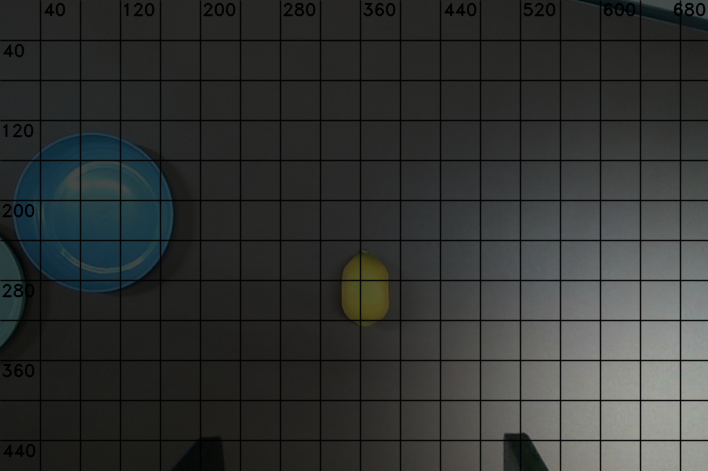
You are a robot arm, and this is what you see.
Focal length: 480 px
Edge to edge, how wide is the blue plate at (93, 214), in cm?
19.9 cm
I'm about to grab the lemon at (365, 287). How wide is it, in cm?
5.8 cm
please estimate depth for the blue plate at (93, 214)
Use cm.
59.7 cm
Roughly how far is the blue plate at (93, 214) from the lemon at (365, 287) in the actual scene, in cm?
36.2 cm
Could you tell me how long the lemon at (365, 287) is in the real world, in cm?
9.1 cm
